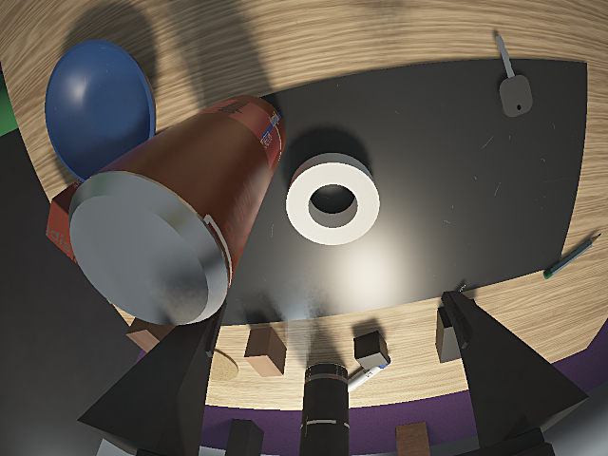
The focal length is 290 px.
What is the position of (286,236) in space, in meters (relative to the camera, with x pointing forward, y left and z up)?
(0.222, 0.013, -0.006)

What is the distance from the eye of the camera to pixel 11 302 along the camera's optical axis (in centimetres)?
28.4

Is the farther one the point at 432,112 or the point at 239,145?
the point at 432,112

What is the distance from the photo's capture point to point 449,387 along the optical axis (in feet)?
1.183

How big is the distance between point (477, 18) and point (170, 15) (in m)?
0.195

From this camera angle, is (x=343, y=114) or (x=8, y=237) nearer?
(x=343, y=114)

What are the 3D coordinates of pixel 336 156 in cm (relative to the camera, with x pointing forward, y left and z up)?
(17.8, -2.1, 4.5)

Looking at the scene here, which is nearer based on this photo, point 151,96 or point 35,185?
point 151,96

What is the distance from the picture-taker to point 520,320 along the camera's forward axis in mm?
272

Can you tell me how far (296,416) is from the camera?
7.650 feet

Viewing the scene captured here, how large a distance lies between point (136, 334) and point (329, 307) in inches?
8.01

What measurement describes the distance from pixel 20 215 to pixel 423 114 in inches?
22.90

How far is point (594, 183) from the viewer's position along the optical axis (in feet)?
0.564

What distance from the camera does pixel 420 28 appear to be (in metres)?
0.136

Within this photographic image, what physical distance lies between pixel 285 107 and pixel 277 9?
64mm

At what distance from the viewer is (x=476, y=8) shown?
122 mm

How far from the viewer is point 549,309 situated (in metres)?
0.262
